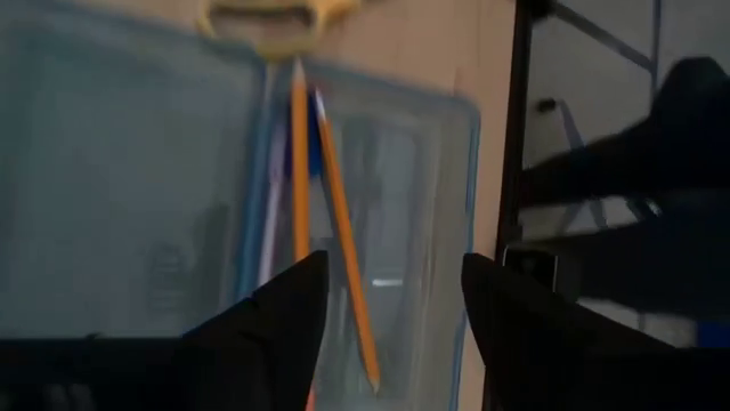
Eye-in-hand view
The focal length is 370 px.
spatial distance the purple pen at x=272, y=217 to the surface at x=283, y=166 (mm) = 31
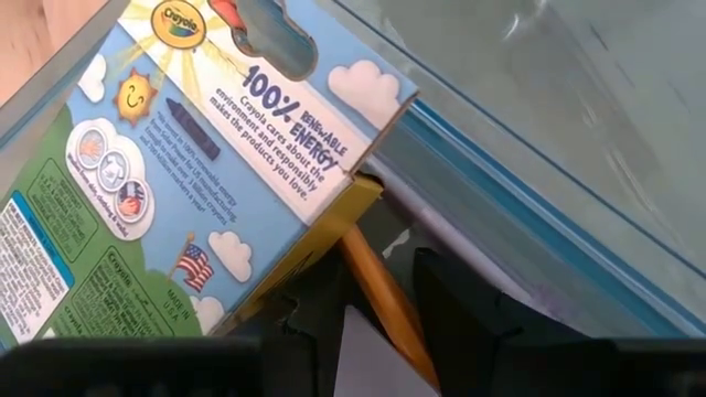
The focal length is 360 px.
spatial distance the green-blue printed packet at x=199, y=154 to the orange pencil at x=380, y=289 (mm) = 54
